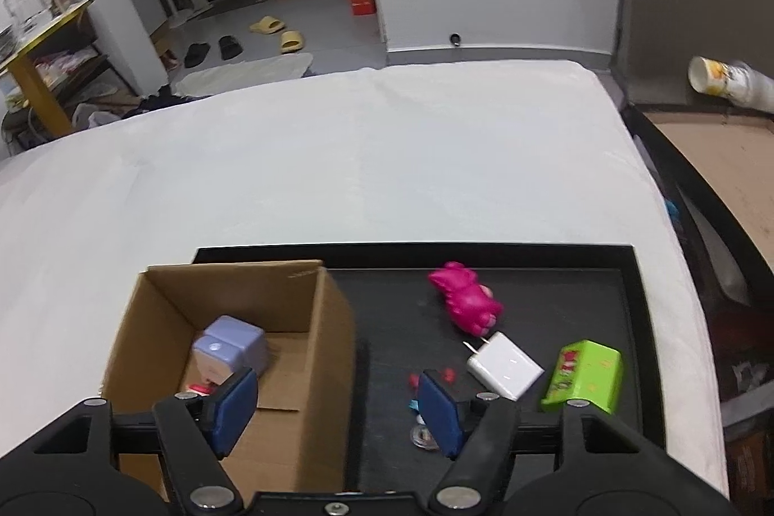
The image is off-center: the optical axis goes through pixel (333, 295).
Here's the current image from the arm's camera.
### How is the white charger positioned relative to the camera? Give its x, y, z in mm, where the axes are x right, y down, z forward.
(122, 64, 287)

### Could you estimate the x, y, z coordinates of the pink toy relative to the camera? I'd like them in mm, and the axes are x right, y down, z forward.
(97, 16, 309)

